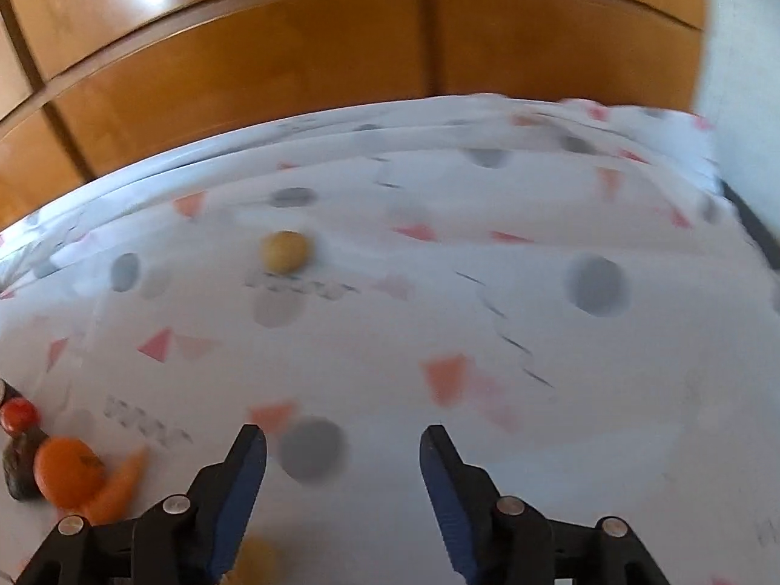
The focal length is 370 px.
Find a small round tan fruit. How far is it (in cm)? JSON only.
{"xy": [287, 251], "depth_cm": 20.9}
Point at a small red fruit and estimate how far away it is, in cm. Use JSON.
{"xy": [25, 412], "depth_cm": 17.1}
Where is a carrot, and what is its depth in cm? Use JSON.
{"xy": [109, 505], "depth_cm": 13.5}
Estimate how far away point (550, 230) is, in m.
0.195
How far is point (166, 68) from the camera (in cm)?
25.0
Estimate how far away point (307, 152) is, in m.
0.280
